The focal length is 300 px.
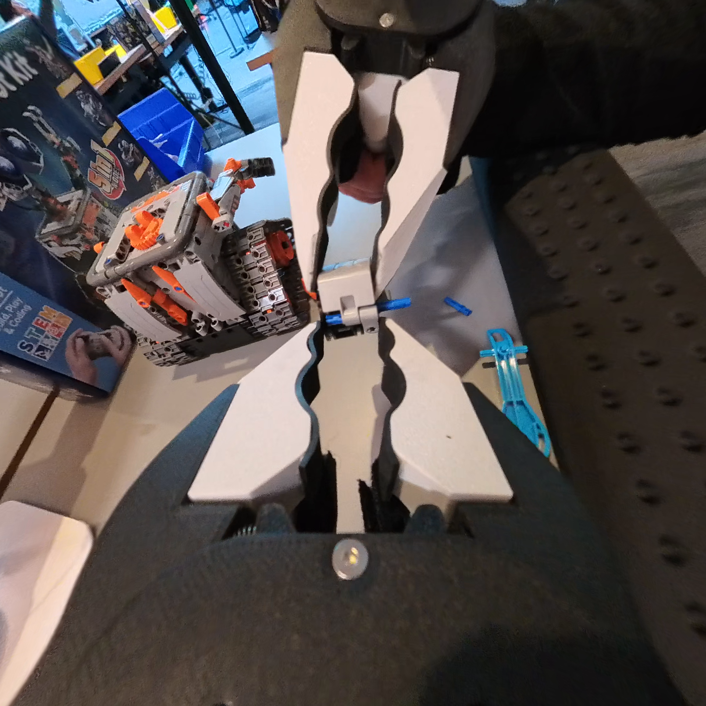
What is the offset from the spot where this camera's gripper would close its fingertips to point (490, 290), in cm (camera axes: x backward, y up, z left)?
(-8.1, 3.3, -10.8)

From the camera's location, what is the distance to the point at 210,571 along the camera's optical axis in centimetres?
4.8

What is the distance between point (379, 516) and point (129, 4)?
3.444 metres

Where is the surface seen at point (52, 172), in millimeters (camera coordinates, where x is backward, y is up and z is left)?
(-292, 178, 296)

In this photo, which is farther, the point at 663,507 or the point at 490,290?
the point at 490,290

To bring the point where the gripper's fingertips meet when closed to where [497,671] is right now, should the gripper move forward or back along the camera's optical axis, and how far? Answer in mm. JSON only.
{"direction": "back", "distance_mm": 113}

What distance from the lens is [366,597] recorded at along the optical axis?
4.5cm

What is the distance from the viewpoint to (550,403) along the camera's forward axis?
171 millimetres

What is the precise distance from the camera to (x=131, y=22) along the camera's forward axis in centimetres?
195.7

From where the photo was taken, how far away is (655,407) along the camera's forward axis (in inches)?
5.77

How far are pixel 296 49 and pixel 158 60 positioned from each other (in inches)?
123.31

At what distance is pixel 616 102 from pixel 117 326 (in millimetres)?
505

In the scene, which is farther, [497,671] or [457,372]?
[457,372]

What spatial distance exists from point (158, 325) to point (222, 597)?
0.246 metres

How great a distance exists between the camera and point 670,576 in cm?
11.9

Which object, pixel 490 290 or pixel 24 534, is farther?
pixel 24 534

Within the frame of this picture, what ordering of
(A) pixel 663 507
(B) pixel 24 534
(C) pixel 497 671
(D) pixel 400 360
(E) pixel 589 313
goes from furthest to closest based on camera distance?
(B) pixel 24 534, (E) pixel 589 313, (A) pixel 663 507, (D) pixel 400 360, (C) pixel 497 671

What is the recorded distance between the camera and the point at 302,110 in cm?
13.1

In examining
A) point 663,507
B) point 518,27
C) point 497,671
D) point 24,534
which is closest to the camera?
point 497,671

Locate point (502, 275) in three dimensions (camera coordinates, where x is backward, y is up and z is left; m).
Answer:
(-0.236, 0.061, -0.119)

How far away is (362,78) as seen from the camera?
146mm

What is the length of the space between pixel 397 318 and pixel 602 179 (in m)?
0.184

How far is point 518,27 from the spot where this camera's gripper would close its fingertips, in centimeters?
24.1

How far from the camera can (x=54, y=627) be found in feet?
0.696

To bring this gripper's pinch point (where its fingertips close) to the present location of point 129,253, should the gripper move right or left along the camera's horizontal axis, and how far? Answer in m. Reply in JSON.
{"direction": "left", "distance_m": 0.171}

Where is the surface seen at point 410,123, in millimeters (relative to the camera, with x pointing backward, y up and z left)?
(-128, 99, -25)

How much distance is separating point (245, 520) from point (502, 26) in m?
0.316
